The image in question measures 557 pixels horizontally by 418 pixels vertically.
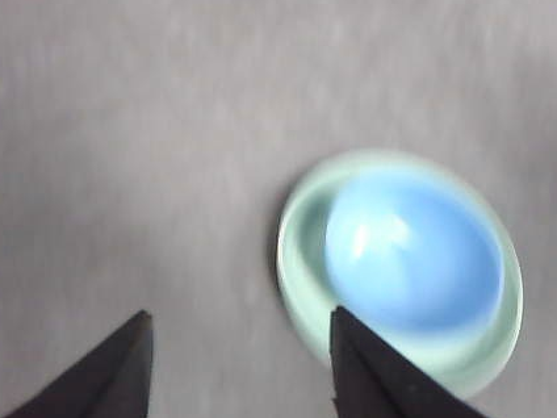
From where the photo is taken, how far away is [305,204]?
0.498 meters

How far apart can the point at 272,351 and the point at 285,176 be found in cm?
15.4

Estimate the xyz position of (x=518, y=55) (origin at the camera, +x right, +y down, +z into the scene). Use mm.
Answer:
(264, -170, 672)

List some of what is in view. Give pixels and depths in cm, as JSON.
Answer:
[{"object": "plate", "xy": [302, 260], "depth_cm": 48.4}]

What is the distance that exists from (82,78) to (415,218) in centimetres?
31.6

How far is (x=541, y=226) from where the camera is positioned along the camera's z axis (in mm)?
568

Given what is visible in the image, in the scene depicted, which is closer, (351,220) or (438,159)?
(351,220)

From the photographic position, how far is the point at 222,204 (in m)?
0.497

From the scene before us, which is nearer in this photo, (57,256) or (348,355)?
(348,355)

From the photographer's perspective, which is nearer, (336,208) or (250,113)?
(336,208)

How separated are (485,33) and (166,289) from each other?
18.32 inches

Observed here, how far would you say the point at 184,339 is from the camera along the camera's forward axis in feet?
1.432

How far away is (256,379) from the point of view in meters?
0.437

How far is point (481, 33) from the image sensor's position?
674 millimetres

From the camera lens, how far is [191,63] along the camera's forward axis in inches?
21.88

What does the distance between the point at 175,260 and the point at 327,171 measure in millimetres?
155

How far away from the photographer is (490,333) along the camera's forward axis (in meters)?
0.493

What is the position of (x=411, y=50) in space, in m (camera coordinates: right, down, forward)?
(0.141, -0.168, 0.636)
